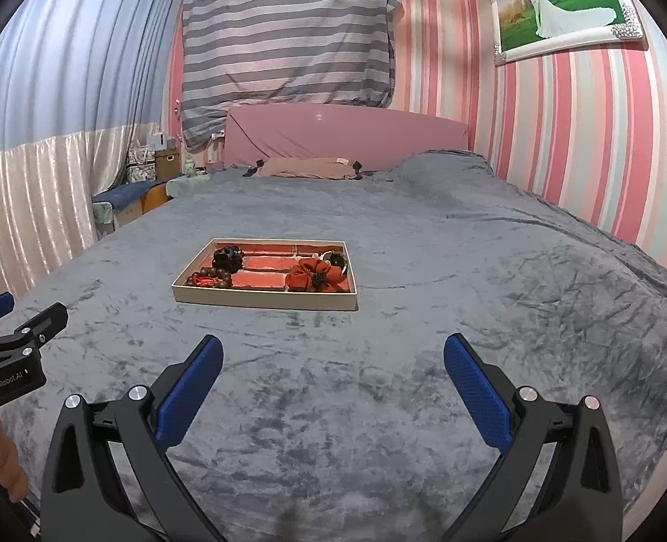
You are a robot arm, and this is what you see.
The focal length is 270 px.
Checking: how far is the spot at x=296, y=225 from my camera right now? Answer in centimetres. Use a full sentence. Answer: The estimated depth of the spot at x=296, y=225 from the camera is 83.6 centimetres.
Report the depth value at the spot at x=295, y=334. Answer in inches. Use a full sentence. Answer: From the viewpoint of this photo, the spot at x=295, y=334 is 15.4 inches away.
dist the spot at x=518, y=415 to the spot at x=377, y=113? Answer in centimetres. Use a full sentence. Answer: The estimated distance from the spot at x=377, y=113 to the spot at x=518, y=415 is 217.6 centimetres.
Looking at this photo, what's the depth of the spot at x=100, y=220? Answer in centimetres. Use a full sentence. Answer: The camera is separated from the spot at x=100, y=220 by 129.2 centimetres.
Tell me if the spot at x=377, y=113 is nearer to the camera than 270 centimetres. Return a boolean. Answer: true
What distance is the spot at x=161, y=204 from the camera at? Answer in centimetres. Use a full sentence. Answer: The camera is separated from the spot at x=161, y=204 by 178.0 centimetres.
